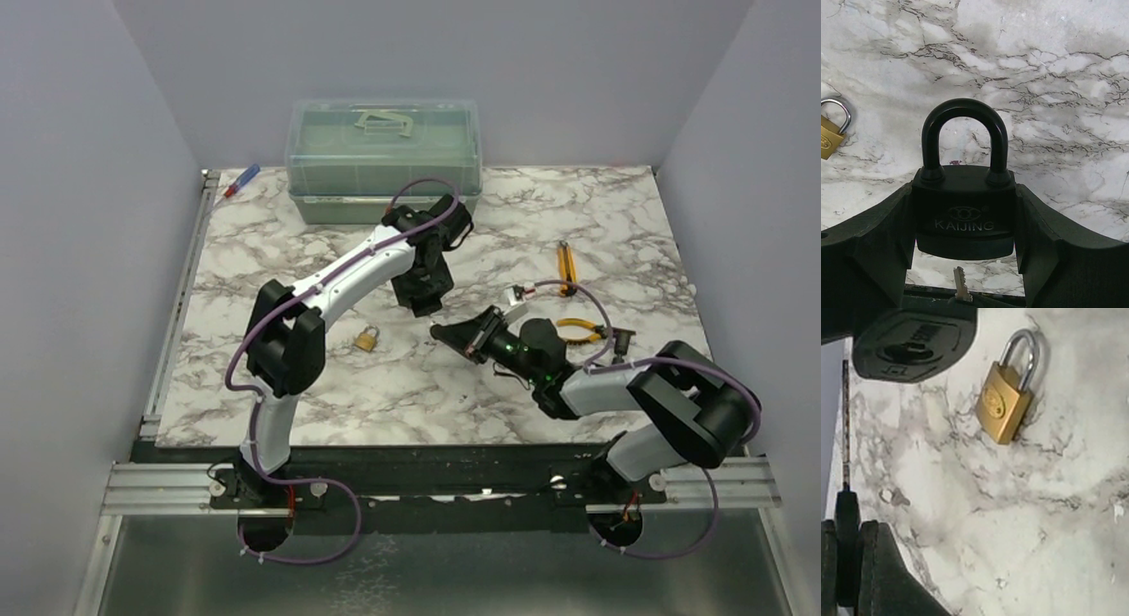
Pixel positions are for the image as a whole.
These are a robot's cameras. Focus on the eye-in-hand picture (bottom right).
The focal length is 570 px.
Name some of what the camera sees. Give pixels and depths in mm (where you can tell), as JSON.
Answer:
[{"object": "keyhole", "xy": [915, 348], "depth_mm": 147}, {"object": "key", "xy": [846, 429]}]

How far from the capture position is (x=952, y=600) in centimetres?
36.1

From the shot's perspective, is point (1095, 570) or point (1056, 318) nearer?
point (1095, 570)

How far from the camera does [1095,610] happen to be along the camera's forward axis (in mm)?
247

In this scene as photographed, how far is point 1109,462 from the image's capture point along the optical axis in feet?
0.804

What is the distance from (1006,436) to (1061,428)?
39mm

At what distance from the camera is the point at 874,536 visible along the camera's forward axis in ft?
0.420

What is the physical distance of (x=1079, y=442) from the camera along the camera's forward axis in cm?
26.4

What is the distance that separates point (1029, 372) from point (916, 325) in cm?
16.6

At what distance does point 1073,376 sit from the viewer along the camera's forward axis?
27.1cm

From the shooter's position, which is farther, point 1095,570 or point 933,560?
point 933,560

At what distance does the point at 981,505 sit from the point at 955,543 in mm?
41

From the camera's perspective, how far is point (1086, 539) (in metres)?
0.254

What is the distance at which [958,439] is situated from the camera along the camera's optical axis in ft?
1.217

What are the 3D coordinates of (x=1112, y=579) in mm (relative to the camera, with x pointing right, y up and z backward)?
(54, -47, -239)

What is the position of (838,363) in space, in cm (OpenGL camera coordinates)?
(-17.3, 12.6, -70.2)

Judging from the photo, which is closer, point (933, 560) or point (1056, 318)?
point (1056, 318)

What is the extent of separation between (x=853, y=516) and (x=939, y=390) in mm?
280
